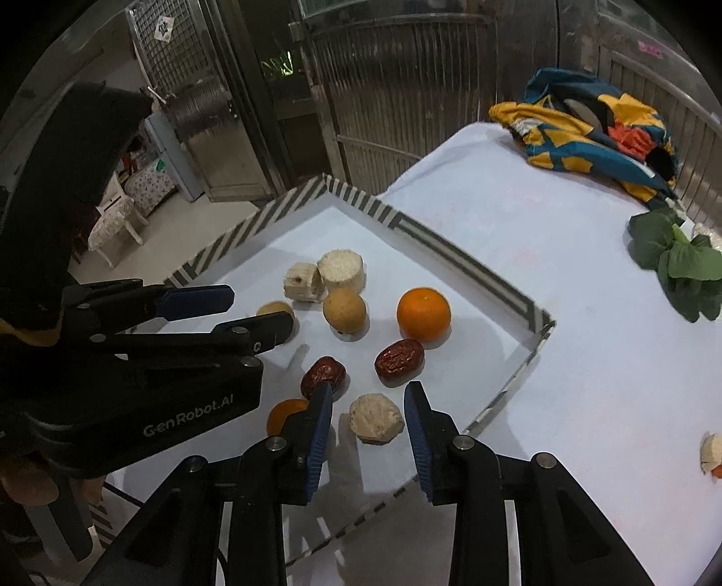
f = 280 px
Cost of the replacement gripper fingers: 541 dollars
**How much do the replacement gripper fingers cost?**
The replacement gripper fingers cost 541 dollars.

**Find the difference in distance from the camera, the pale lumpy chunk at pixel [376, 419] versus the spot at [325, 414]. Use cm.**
Approximately 3.0 centimetres.

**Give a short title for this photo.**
Gripper Over a Food Tray

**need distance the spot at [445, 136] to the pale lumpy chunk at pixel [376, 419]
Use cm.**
Approximately 70.9 centimetres.

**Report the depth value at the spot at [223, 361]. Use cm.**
Approximately 8.3 centimetres.

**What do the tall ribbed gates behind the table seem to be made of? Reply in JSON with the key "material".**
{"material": "metal"}

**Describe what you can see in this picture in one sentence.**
Black grippers reach over a white tray with a striped rim that holds an orange, wrinkled dark red dates and several pale or tan pieces, on a white-covered table with bunched-up colourful cloth and green leaves nearby.

